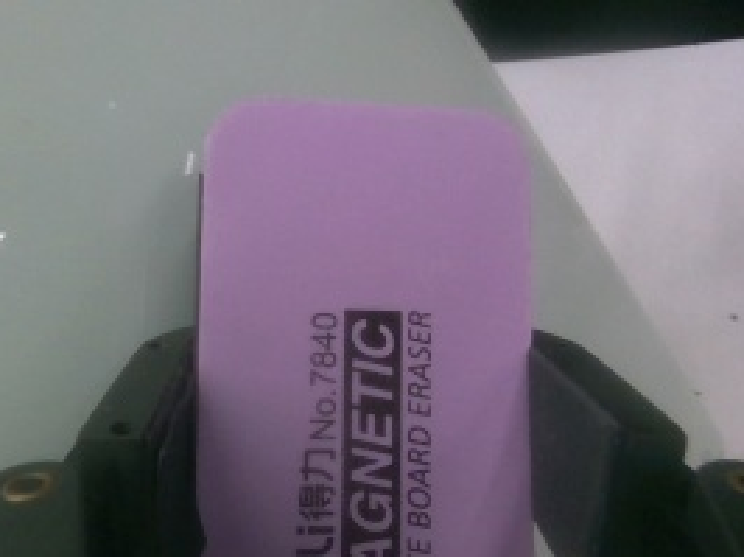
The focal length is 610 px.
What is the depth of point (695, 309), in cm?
29.8
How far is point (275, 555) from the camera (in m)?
0.078
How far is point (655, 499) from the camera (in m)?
0.067
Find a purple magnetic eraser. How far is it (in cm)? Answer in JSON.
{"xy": [365, 309], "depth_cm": 8.3}
